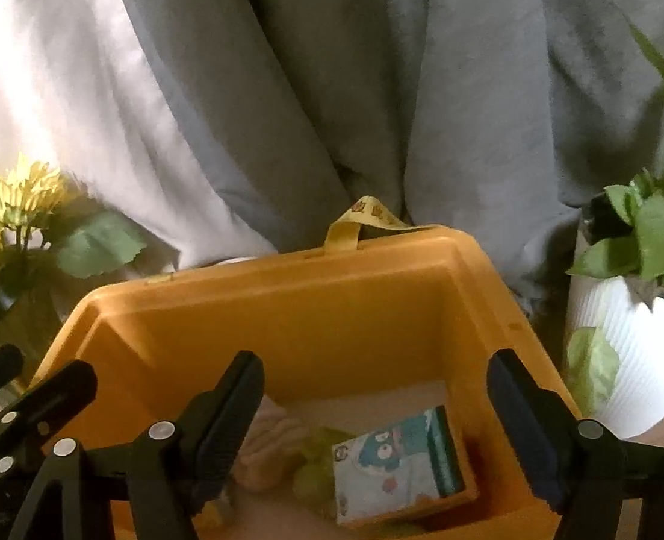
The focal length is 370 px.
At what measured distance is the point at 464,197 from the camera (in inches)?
10.02

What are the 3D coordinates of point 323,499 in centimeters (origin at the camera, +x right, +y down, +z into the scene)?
(-0.9, 14.7, 20.6)

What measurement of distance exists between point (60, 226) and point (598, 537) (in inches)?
15.71

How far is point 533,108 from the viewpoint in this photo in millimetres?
199

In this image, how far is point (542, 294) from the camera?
31.5 centimetres

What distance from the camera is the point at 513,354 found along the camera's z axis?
0.098 m

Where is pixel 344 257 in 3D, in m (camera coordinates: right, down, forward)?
(0.008, -0.008, 0.231)

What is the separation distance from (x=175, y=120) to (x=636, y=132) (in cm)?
42.6

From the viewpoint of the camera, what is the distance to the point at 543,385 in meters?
0.125

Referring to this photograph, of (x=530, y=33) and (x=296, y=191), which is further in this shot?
(x=296, y=191)

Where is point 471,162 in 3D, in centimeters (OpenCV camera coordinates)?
(9.3, -7.3, 23.1)

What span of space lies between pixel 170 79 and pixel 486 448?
385 millimetres

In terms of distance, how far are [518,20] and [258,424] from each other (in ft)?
0.992

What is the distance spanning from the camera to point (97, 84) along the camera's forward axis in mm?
257

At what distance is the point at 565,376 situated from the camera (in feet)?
0.577

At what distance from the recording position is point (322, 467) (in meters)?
0.210

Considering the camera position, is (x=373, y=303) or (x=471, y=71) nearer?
(x=471, y=71)

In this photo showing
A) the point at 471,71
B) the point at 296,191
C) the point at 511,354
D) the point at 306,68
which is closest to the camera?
the point at 511,354

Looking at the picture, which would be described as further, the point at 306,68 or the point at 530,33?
the point at 306,68

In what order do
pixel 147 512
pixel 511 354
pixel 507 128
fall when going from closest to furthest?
pixel 147 512, pixel 511 354, pixel 507 128

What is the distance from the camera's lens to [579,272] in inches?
5.29

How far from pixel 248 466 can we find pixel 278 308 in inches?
4.33

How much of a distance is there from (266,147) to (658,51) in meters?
0.300
